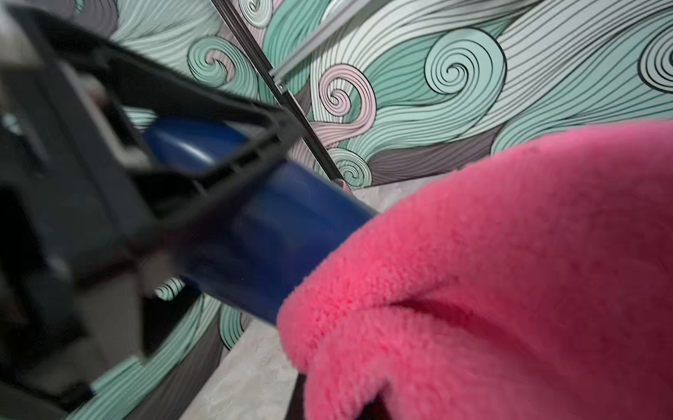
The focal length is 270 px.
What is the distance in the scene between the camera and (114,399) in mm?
517

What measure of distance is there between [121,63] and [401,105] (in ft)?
2.122

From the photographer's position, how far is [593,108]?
46.3 centimetres

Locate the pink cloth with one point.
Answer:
(520, 275)

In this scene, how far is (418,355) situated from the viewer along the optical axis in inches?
2.31

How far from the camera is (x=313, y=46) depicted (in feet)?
2.029

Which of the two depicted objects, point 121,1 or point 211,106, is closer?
point 211,106

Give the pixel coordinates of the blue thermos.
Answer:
(267, 250)

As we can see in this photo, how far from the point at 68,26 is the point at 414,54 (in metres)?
0.608

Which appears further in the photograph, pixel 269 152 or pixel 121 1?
pixel 121 1

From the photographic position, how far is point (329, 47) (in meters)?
0.642

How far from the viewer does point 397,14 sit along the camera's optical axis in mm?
528

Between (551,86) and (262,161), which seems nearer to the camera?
(262,161)

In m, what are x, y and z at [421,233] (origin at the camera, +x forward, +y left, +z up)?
(0.063, -0.019, -0.005)

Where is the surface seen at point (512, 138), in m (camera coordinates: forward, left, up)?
(0.560, -0.354, 0.135)

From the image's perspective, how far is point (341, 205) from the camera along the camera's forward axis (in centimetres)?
9.8

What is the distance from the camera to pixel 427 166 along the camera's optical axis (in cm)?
71.1

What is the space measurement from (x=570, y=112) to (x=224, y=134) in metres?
0.607

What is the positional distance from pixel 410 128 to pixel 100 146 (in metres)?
0.683
